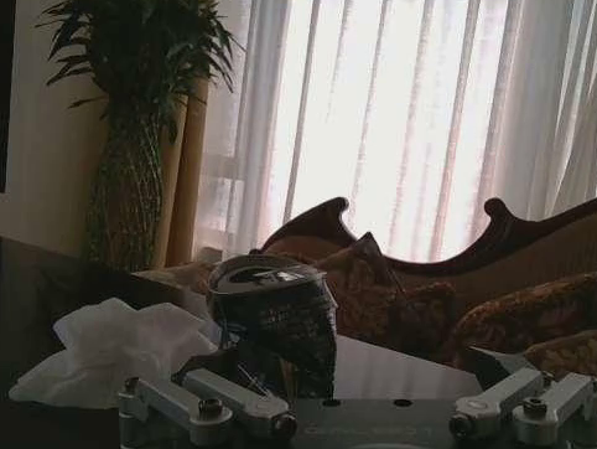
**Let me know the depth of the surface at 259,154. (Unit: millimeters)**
It's about 2604 millimeters away.

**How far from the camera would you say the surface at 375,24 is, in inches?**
About 90.2 inches from the camera.

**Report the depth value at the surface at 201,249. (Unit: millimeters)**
Depth: 2820 millimeters.

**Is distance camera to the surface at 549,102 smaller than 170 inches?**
yes

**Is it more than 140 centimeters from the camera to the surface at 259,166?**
yes

